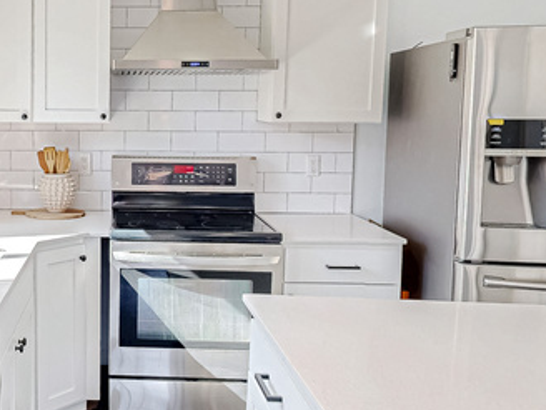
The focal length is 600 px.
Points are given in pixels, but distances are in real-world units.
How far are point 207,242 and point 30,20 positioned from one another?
128 centimetres

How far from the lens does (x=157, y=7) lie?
296cm

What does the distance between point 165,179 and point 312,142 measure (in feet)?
2.55

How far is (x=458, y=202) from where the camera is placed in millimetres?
2708

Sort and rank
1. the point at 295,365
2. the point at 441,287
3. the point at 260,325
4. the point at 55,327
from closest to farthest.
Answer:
the point at 295,365 → the point at 260,325 → the point at 55,327 → the point at 441,287

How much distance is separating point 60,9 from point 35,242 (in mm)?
1103

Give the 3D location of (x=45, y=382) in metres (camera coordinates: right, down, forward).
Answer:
(-0.93, 0.73, 2.36)

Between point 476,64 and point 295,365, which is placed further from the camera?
point 476,64

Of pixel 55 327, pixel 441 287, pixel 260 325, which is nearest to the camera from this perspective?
pixel 260 325

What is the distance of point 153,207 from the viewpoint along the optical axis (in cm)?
308

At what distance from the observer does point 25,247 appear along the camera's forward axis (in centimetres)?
217

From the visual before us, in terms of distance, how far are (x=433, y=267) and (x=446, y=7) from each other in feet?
4.42

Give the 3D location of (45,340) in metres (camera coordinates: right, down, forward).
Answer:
(-0.93, 0.56, 2.33)

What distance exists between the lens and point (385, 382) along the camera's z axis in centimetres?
127

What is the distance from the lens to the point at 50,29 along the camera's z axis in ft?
8.44

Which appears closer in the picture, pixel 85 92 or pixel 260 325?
pixel 260 325

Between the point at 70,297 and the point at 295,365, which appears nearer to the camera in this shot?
the point at 295,365

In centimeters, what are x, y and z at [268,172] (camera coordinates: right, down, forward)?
(-7, -17, 327)

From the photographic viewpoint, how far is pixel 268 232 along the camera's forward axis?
275cm

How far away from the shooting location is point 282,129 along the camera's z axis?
128 inches

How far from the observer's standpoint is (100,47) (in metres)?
2.64

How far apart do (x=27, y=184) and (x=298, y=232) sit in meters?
1.36

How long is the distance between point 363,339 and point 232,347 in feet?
4.31
